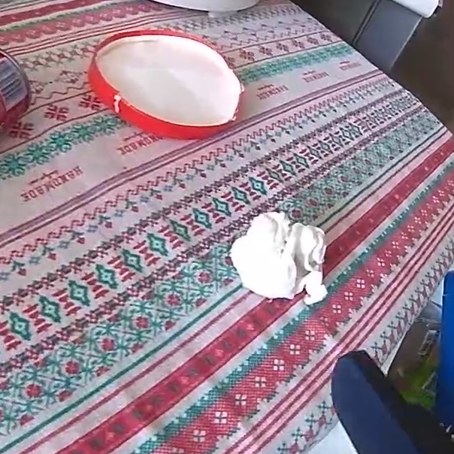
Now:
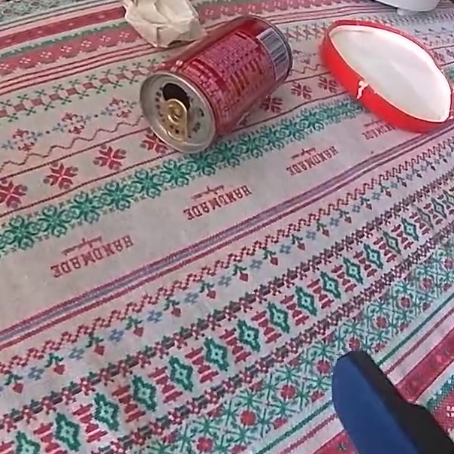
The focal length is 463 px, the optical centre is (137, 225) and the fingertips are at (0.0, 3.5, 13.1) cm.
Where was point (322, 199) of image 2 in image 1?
[55, 222]
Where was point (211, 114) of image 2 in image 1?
out of view
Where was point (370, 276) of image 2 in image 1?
[99, 298]
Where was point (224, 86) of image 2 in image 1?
out of view
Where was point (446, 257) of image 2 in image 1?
[201, 270]
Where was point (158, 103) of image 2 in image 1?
out of view
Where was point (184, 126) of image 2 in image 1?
out of view
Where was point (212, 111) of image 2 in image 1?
out of view
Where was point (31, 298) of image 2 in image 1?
out of view
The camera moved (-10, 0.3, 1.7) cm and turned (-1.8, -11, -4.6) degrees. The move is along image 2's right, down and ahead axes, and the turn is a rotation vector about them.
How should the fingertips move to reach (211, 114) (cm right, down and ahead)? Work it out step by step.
Match in image 1: out of view, so can't triangulate
Depth ≈ 21.8 cm
Right of the camera ≈ 3.6 cm
Down from the camera ≈ -5.4 cm
From the fingertips = (right, down, depth) − fingertips = (3.6, -5.4, 21.8) − (0.0, 3.5, 13.1) = (3.6, -8.9, 8.7) cm
Between the fingers? no
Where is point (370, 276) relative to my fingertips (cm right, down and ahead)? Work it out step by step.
Match in image 1: (99, 298)
Lens distortion: too large to triangulate
Depth ≈ 22.2 cm
Right of the camera ≈ 12.3 cm
Down from the camera ≈ 2.7 cm
From the fingertips = (right, down, depth) − fingertips = (12.3, 2.7, 22.2) − (0.0, 3.5, 13.1) = (12.3, -0.8, 9.1) cm
Between the fingers? no
